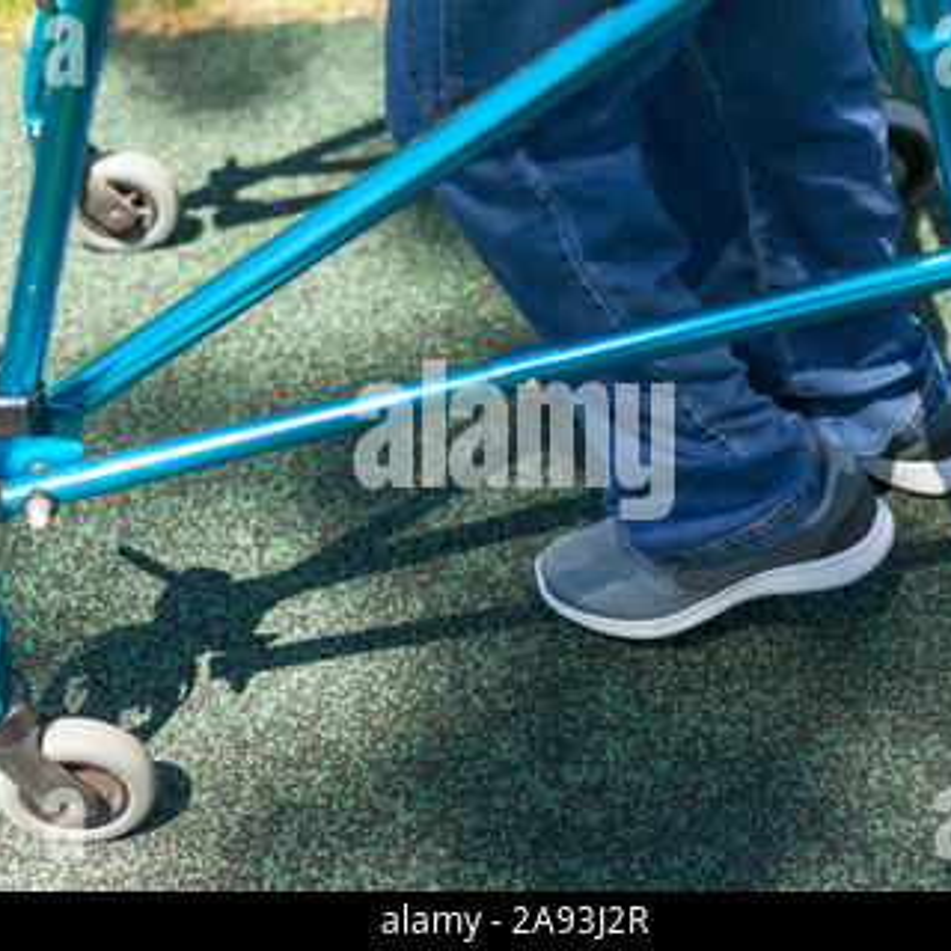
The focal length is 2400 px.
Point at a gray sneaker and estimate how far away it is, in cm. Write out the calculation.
Pixel: (714, 589)
Edge pixels: (548, 601), (893, 527)
Size in the image = √((893 − 548)² + (601 − 527)²) = 353 px
Real size ≈ 26.6 cm
Distance from the camera = focal length × real size ÷ size in the image = 2400 × 26.6 ÷ 353 = 180.8 cm
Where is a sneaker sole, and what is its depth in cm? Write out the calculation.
Pixel: (750, 586)
Edge pixels: (557, 613), (890, 548)
Size in the image = √((890 − 557)² + (613 − 548)²) = 339 px
Real size ≈ 25.6 cm
Distance from the camera = focal length × real size ÷ size in the image = 2400 × 25.6 ÷ 339 = 181.2 cm
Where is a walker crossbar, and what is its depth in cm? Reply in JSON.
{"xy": [560, 369], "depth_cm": 154.1}
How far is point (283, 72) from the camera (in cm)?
233.7
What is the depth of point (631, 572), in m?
1.818
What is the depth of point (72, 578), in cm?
188.2
